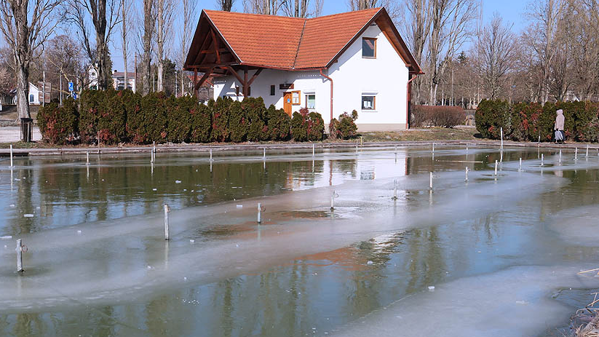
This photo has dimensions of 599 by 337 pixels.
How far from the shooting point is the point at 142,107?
32.5 meters

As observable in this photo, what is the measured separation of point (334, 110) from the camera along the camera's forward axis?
44.7 m

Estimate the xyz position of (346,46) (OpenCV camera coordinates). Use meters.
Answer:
(3.12, -8.16, 44.21)

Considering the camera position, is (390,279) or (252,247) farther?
(252,247)

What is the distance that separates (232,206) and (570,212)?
22.4 feet

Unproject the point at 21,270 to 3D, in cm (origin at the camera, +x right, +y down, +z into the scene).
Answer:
(-347, 127, 808)

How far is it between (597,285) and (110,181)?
13.0m

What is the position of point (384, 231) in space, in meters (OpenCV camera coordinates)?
(1.44, 1.07, 11.06)

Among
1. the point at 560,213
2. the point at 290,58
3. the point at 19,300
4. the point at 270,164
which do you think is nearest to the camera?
the point at 19,300

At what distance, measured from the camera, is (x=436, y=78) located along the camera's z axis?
190 feet

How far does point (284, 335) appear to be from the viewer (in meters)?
6.12

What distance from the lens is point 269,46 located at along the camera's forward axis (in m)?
46.3

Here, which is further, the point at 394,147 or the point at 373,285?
the point at 394,147

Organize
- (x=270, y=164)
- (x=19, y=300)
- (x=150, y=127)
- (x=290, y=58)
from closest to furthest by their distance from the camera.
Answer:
(x=19, y=300)
(x=270, y=164)
(x=150, y=127)
(x=290, y=58)

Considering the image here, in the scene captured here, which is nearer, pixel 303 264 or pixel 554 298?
pixel 554 298

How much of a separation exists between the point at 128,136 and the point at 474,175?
18396 mm

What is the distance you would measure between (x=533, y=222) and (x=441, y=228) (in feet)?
6.57

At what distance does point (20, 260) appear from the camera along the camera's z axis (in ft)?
26.4

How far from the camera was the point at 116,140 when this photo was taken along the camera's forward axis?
3188cm

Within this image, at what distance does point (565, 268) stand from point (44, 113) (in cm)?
2616

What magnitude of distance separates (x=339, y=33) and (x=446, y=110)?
1276cm

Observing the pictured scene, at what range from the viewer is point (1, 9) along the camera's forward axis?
142 ft

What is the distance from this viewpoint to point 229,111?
35731 millimetres
